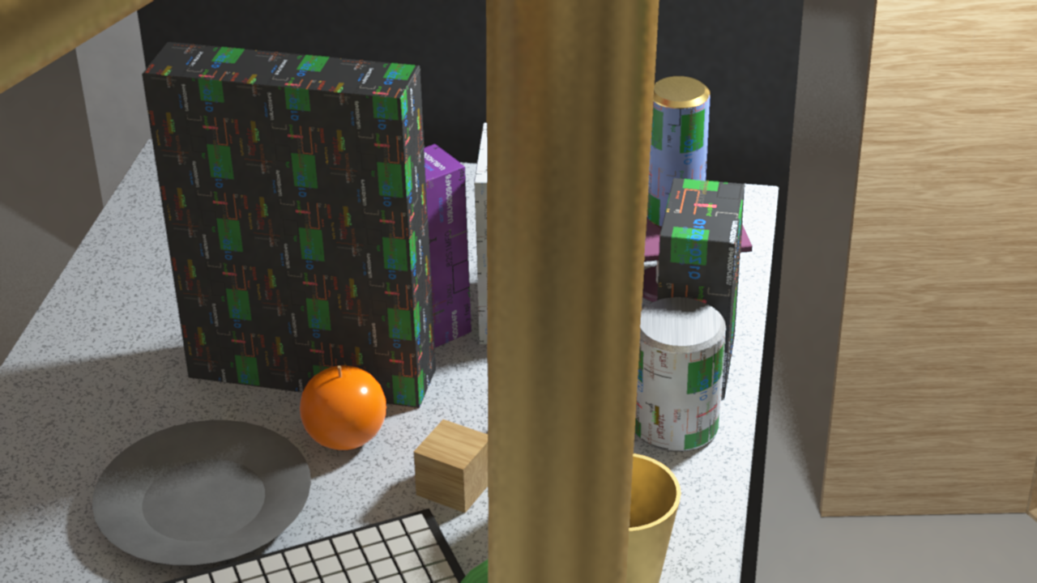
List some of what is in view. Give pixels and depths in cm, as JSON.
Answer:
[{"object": "block", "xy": [452, 465], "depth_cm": 142.8}, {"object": "can", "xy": [679, 374], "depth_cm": 145.6}]

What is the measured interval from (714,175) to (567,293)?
1012 mm

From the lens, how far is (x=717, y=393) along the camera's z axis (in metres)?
1.49

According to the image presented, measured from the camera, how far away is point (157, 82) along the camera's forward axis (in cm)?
142.4

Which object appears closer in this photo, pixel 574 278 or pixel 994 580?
pixel 574 278

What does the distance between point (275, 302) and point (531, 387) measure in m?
0.61

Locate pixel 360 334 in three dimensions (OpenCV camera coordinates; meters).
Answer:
(-0.133, 0.036, 1.526)

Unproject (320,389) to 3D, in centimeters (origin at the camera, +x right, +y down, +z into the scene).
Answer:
(-16.1, 8.0, 148.5)

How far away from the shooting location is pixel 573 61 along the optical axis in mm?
837

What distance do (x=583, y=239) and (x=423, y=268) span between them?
2.063 feet

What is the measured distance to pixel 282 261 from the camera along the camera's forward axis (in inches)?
59.02

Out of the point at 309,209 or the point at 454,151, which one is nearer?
the point at 309,209

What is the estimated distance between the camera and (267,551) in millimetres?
1419

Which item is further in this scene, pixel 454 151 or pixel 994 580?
pixel 994 580

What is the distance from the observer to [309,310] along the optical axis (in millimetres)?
1523

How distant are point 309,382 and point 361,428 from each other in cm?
6.0

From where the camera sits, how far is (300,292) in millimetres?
1514

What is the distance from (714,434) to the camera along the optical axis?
1513 millimetres
